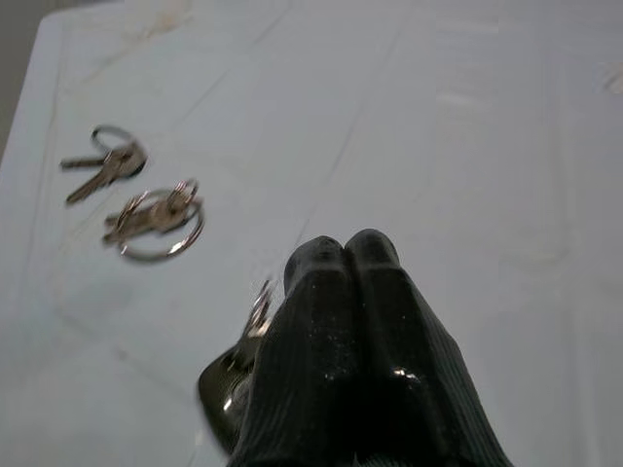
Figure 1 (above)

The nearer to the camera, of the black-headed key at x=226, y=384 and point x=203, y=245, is the black-headed key at x=226, y=384.
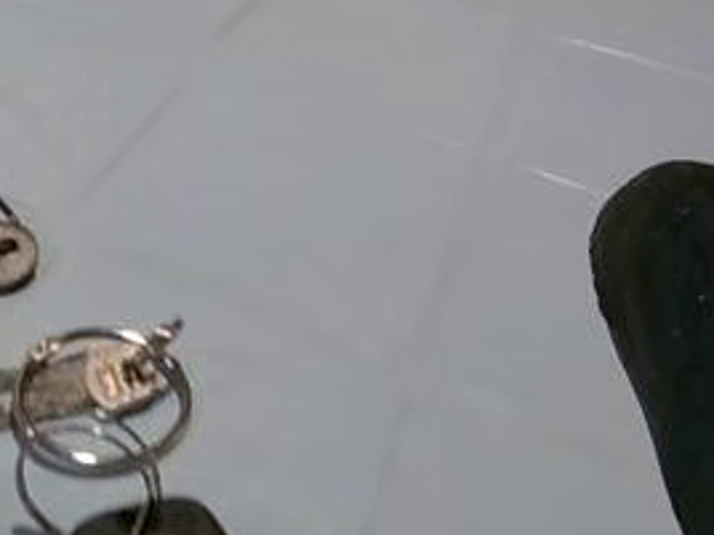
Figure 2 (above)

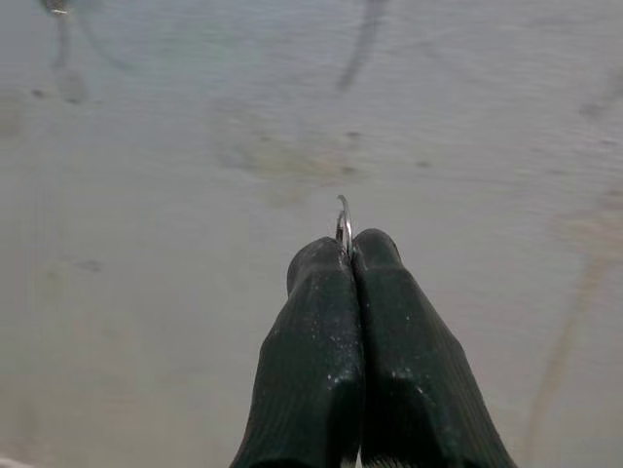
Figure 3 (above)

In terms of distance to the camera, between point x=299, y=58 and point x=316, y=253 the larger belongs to point x=299, y=58.
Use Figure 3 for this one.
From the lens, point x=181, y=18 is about 23 cm away.
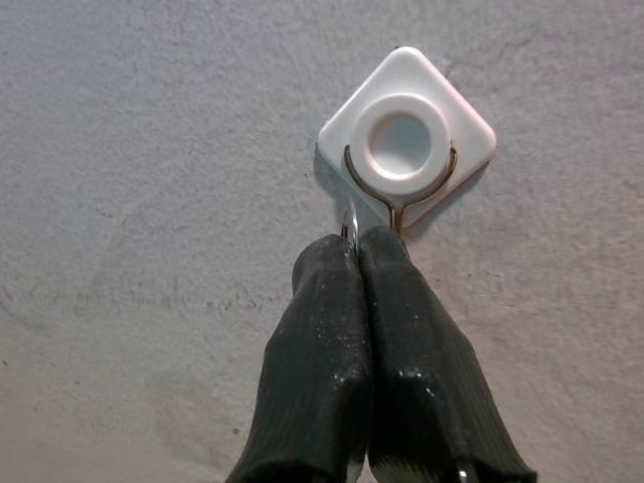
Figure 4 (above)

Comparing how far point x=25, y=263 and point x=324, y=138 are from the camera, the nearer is point x=324, y=138.
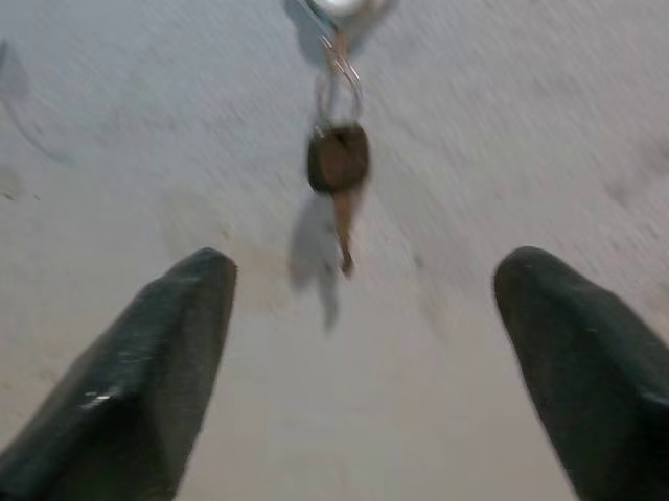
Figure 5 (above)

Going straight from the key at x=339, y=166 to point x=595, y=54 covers 11 cm.
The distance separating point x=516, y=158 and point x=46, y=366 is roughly 40 cm.
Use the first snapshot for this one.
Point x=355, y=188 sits 20 cm from the camera.
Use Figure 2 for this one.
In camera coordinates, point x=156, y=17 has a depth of 43 cm.
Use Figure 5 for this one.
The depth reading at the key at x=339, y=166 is 19 cm.
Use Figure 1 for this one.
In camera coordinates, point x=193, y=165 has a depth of 22 cm.
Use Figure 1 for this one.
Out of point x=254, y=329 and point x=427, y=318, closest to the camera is point x=427, y=318.
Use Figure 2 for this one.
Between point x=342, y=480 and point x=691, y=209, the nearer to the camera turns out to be point x=691, y=209.
